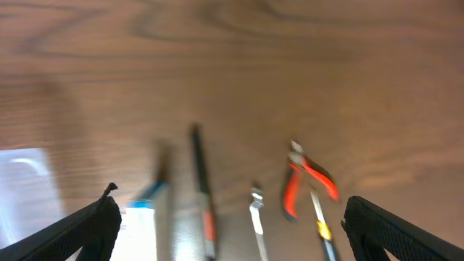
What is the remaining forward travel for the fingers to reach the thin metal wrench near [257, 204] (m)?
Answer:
0.186
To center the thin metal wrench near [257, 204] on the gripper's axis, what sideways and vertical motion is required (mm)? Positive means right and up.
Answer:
(37, -162)
